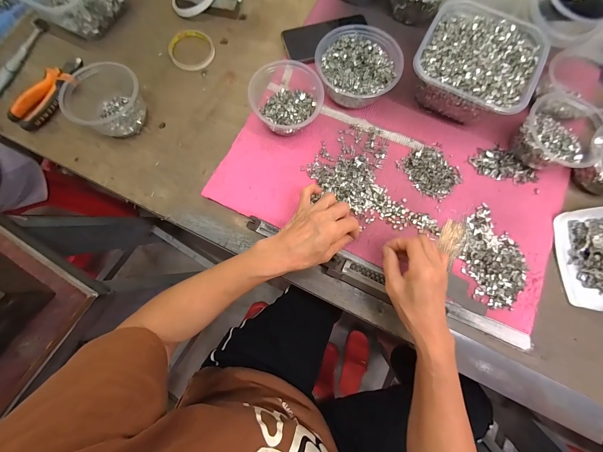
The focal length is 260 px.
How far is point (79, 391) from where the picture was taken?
226mm

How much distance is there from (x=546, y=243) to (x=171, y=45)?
2.391 ft

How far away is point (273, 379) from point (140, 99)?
538 mm

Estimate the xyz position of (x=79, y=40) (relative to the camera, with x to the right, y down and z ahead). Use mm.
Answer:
(-419, -351, 489)

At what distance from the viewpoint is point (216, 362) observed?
0.511 m

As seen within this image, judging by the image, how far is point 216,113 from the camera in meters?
0.457

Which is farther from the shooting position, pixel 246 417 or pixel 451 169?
pixel 451 169

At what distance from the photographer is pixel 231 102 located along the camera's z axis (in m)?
0.459

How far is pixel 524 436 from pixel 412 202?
0.853 m

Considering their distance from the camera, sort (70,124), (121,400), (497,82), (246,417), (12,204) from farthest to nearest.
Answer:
(12,204)
(70,124)
(497,82)
(246,417)
(121,400)

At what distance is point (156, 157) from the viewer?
43.5 cm

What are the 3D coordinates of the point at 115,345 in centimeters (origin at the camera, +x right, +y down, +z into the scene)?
(-20.3, 13.1, 28.2)

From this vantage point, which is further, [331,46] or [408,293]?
[331,46]

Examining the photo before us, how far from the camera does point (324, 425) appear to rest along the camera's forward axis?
425 mm

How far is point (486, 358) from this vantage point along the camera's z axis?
0.360m

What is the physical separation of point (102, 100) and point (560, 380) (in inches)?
32.05

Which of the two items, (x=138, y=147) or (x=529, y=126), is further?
(x=138, y=147)

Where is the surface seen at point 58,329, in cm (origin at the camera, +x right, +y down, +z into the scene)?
(-38.0, 16.3, 40.4)

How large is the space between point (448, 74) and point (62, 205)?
1096mm

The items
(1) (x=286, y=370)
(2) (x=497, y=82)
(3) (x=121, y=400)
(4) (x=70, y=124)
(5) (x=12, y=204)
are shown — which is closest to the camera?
(3) (x=121, y=400)

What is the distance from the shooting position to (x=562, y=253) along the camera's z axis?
398 millimetres

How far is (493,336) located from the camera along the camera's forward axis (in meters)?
0.369

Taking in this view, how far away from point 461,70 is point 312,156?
9.75 inches
